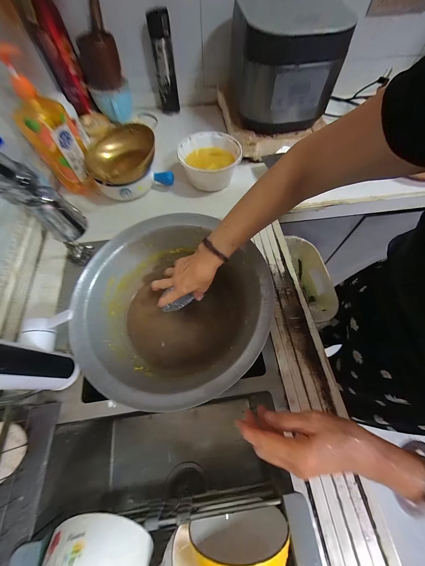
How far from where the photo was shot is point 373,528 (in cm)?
26.9

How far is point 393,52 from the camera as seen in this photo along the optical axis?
779 millimetres

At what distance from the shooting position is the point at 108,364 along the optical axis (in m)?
0.386

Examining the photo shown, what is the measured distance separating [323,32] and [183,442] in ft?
3.191

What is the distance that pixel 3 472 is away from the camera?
0.266 meters

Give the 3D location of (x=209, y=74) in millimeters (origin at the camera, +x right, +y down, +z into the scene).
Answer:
(-7, -669, 704)

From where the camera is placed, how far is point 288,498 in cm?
28.4

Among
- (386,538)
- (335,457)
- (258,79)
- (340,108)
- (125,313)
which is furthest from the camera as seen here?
(340,108)

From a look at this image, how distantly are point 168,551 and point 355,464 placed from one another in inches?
10.78

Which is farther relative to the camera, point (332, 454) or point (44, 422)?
point (44, 422)

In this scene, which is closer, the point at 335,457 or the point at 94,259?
the point at 335,457

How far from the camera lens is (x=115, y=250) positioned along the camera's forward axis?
1.515 feet

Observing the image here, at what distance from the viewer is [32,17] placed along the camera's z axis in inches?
22.15

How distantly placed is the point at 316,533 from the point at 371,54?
1334 millimetres

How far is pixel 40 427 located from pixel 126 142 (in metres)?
0.648

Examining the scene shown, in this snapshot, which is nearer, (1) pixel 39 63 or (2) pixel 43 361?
(2) pixel 43 361

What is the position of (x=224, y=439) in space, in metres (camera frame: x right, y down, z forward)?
(0.031, 0.398, 0.499)

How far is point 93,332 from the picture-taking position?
412 mm

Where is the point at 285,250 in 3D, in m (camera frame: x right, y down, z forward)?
(0.172, -0.075, 0.487)

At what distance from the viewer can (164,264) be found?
54.4cm

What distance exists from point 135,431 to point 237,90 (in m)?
1.080

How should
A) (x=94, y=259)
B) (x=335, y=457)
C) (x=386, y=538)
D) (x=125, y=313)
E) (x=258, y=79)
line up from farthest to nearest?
(x=258, y=79)
(x=125, y=313)
(x=94, y=259)
(x=386, y=538)
(x=335, y=457)

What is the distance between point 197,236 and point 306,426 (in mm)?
395
